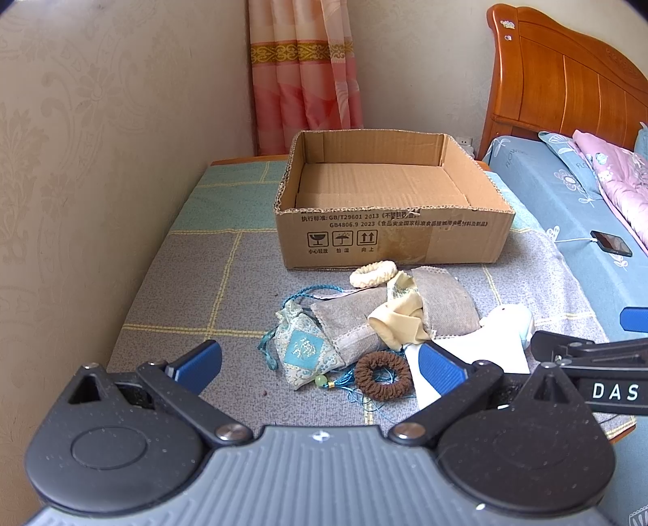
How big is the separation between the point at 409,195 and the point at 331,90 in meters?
0.590

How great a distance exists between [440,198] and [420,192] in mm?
31

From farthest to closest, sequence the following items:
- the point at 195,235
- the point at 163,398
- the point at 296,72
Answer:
the point at 296,72
the point at 195,235
the point at 163,398

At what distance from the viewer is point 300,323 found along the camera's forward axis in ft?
0.825

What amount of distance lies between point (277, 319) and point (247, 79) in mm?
767

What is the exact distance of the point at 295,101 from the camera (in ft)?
2.582

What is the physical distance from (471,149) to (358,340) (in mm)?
1353

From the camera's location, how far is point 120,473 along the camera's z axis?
1.52 inches

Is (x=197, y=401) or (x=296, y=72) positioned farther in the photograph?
(x=296, y=72)

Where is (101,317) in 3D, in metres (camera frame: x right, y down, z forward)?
(-0.238, 0.049, 0.264)

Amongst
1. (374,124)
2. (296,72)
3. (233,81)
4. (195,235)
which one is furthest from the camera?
(374,124)

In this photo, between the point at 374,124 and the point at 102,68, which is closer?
the point at 102,68

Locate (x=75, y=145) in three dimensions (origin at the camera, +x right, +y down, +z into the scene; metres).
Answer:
(-0.241, -0.125, 0.204)

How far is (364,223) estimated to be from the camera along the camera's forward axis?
11.01 inches

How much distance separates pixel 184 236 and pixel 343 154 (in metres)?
0.283

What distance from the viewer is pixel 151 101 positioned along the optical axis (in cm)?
32.1

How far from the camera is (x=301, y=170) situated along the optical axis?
45.0 cm

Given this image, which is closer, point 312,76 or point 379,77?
point 312,76

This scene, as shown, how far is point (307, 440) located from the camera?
0.188 feet

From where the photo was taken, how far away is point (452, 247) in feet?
0.984

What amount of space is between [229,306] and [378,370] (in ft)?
0.522

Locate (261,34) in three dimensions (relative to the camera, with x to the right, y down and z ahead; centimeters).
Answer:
(-16.8, -67.1, 64.8)

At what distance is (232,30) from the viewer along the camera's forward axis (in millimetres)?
548
